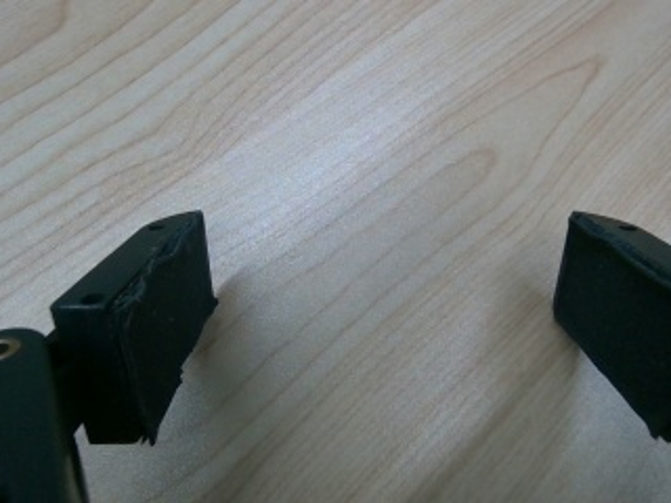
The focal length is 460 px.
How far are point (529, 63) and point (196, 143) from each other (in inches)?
3.84

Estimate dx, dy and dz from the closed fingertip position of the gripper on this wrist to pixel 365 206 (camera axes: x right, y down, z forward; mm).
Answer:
(-6, -13, 2)

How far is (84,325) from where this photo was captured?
63 millimetres

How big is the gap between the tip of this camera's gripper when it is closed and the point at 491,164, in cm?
3.7

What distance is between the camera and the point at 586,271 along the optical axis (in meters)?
0.080

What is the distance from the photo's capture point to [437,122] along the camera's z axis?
0.403 feet

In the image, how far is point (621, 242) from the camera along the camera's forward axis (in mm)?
73

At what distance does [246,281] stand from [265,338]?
0.014 meters

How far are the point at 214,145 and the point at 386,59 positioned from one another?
5.6cm

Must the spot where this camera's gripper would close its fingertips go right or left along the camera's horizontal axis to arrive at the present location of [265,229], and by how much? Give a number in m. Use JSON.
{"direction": "left", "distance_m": 0.031}

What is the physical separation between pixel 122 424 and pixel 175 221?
38 millimetres

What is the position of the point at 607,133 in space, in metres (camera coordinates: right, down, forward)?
(0.074, -0.032, 0.120)

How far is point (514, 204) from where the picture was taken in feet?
0.367

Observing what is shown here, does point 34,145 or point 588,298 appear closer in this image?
point 588,298

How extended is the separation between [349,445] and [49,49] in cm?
14.1

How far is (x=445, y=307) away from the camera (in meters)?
0.102

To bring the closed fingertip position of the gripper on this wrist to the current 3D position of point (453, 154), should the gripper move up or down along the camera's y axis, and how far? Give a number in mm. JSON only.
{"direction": "up", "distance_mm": 28}

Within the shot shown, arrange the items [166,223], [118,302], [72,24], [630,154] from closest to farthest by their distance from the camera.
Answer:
1. [118,302]
2. [166,223]
3. [630,154]
4. [72,24]

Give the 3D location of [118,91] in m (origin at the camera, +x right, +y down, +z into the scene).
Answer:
(-0.061, -0.045, 0.130)

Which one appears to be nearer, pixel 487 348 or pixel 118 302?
pixel 118 302

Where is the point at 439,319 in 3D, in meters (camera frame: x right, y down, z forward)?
(0.023, 0.015, 0.101)

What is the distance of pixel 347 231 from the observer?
110mm

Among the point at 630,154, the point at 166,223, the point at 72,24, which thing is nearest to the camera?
the point at 166,223

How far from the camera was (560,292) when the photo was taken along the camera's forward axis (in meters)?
0.094

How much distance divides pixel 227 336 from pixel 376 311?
0.033 meters

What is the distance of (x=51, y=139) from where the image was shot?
0.124 m

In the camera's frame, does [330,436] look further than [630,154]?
No
